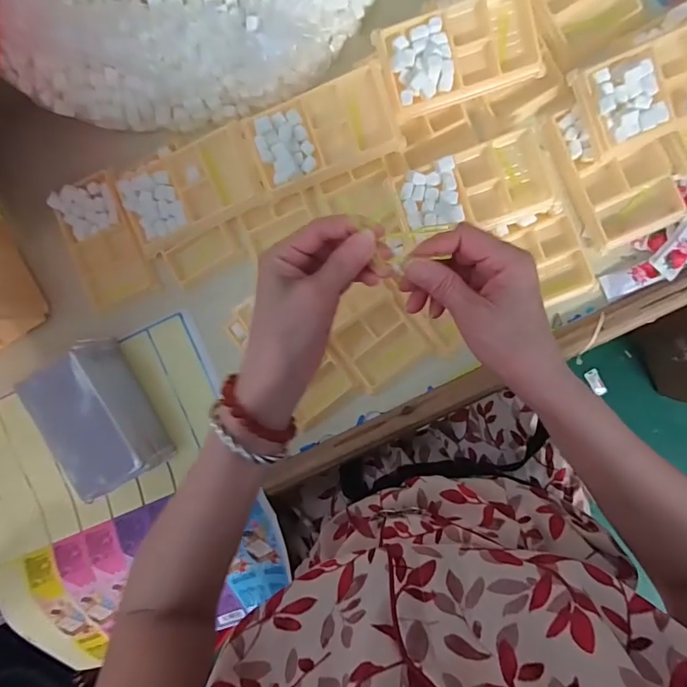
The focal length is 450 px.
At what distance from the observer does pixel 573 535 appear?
1.150 feet

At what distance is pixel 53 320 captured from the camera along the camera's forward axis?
49.4 centimetres

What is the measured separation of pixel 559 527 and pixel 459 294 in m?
0.221

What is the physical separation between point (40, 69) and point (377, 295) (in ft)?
1.182

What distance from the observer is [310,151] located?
0.421 meters

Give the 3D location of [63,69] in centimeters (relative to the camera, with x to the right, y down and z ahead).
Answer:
(-25.0, -24.5, 41.2)

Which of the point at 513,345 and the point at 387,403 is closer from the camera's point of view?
the point at 513,345

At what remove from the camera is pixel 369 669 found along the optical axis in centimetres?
21.6

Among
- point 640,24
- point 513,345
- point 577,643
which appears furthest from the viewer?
point 640,24

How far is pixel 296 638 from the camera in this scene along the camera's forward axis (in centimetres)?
27.1

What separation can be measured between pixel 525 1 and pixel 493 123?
9.7cm

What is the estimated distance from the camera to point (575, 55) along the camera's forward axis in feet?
1.325

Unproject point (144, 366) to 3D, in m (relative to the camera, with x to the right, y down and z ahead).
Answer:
(-0.211, 0.025, 0.479)

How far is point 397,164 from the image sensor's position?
1.414 feet

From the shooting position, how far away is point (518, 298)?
10.66 inches

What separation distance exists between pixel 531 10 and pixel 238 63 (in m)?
0.259

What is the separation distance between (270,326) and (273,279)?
30 mm

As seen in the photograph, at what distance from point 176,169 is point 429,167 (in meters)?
0.239

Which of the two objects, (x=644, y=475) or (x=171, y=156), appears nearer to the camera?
(x=644, y=475)

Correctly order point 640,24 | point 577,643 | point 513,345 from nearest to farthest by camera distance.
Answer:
point 577,643, point 513,345, point 640,24

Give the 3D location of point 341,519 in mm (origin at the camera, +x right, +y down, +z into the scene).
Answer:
(-2, 161, 407)

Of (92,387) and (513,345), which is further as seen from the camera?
(92,387)

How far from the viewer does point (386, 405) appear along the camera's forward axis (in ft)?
1.485
